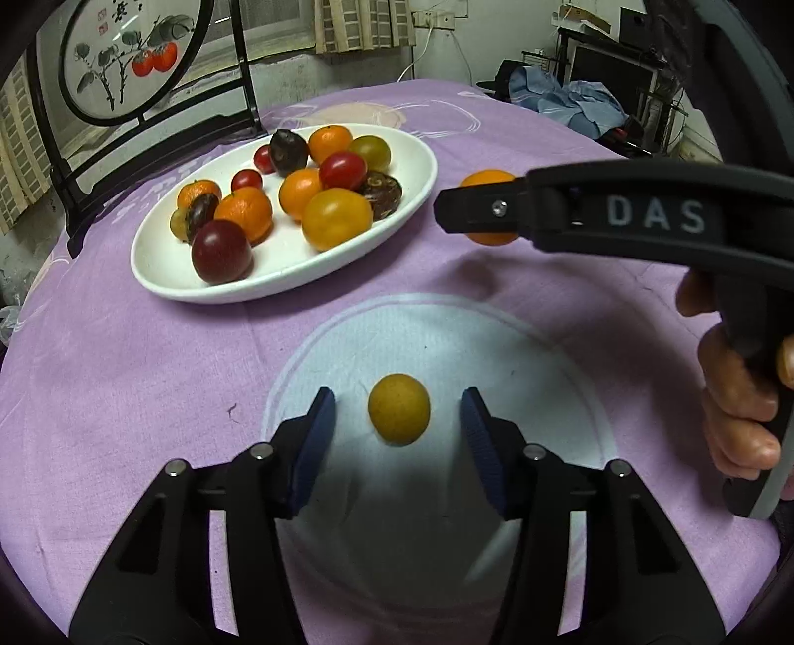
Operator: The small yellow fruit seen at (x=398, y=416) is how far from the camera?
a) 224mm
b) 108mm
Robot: b)
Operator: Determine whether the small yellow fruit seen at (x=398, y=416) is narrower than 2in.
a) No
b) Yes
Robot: b)
